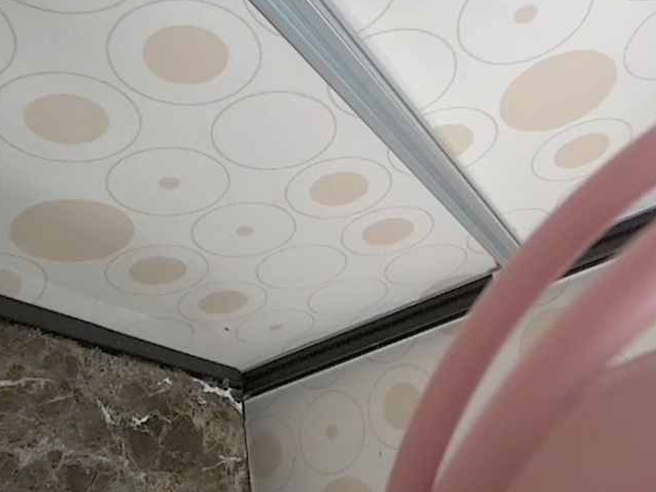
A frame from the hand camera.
Q: Which one's nearer, point x=20, y=373 or point x=164, y=324?
A: point x=20, y=373
Q: For the log: distance between point x=298, y=339 and point x=153, y=96?
A: 53 centimeters
Q: Point x=131, y=373 is how far from point x=20, y=373?
A: 14 centimeters
Q: How far does point x=298, y=339 lie from the point of view of this shot?
A: 99 centimeters
